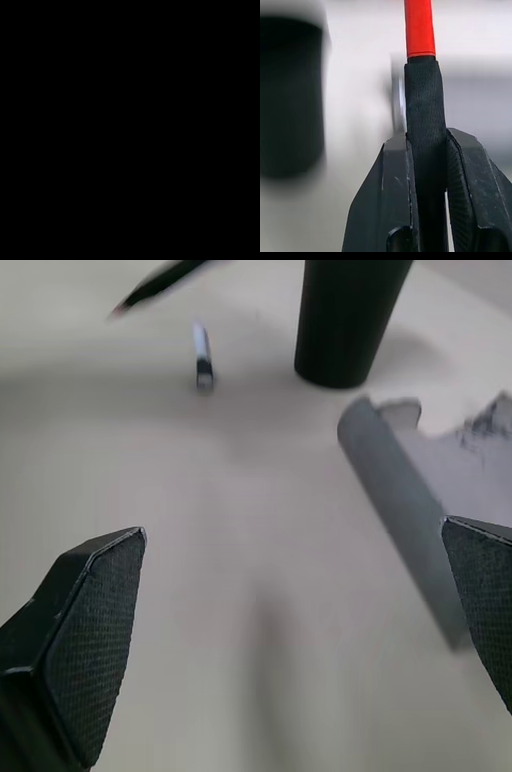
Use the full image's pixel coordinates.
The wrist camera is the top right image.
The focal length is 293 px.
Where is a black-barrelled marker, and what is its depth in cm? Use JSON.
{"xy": [420, 33], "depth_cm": 11.2}
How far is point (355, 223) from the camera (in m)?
0.063
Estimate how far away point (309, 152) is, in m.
0.211
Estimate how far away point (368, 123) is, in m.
0.282
